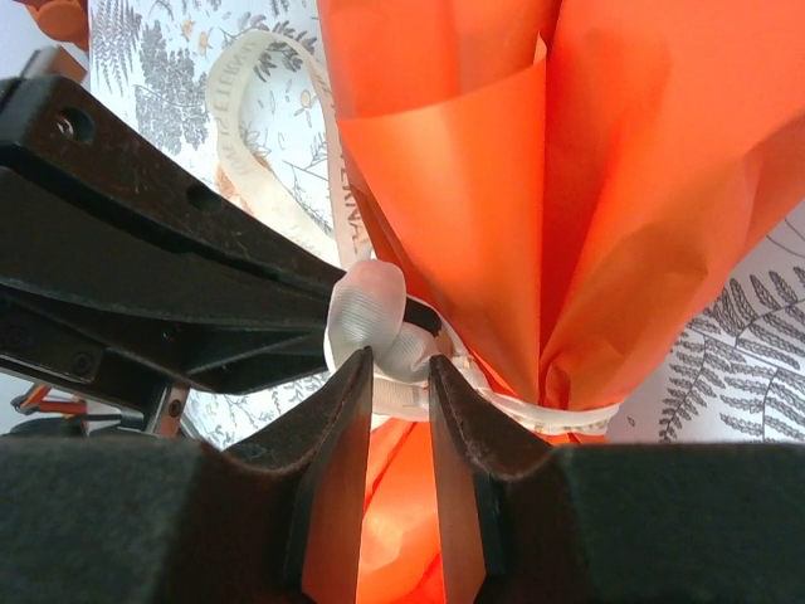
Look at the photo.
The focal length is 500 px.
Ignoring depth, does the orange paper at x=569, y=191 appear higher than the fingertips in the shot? Yes.
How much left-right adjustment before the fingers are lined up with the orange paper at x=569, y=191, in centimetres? 4.3 cm right to line up with the orange paper at x=569, y=191.
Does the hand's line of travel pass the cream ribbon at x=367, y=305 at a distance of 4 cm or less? Yes.
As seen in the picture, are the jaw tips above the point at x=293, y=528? Yes.
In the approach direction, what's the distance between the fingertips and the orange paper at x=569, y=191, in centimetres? 1.9 cm along the approach axis.
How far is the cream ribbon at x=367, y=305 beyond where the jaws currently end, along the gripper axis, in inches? Roughly 0.3 in ahead of the tips.
